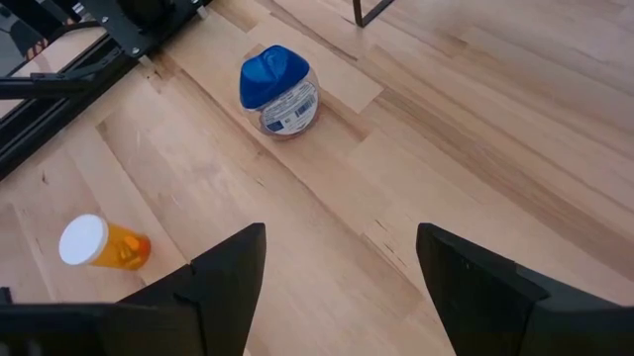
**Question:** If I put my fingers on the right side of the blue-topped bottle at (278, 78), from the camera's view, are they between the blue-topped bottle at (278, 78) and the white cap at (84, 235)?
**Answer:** No.

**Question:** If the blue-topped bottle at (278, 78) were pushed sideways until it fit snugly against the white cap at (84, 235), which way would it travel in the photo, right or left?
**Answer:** Left.

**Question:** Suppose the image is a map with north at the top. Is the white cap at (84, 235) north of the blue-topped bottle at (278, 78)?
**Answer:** No.

